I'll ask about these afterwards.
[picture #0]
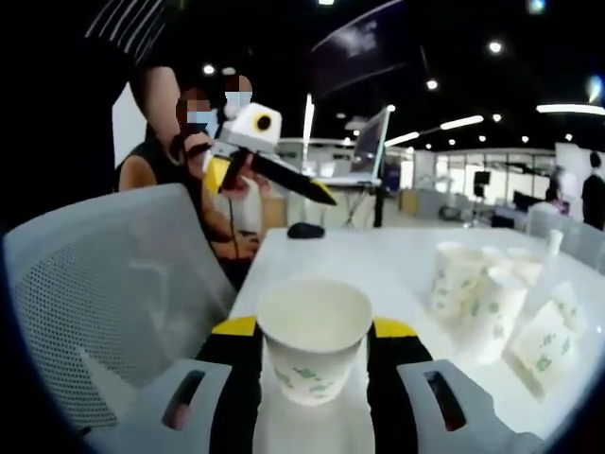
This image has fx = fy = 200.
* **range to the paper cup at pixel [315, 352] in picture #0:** 7.2 centimetres
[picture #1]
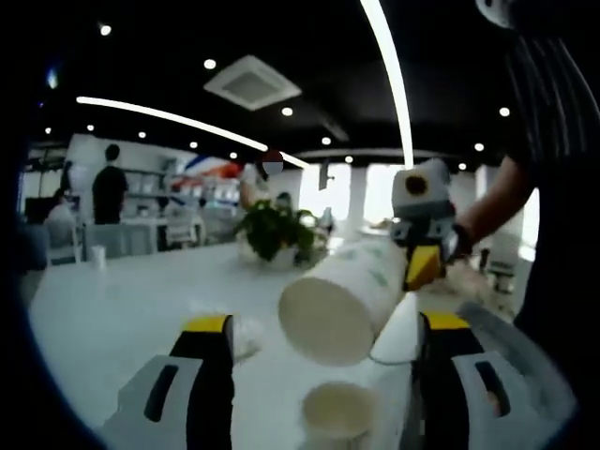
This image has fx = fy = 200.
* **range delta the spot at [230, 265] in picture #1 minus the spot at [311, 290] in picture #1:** 74.8 centimetres
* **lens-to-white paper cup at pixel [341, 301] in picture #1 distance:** 8.3 centimetres
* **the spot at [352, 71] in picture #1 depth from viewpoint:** 200.9 centimetres
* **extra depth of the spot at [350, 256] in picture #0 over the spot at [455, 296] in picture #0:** 21.7 centimetres
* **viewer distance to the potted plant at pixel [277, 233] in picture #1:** 77.3 centimetres
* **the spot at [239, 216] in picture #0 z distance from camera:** 115.8 centimetres
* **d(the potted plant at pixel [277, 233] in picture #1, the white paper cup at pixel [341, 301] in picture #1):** 71.4 centimetres
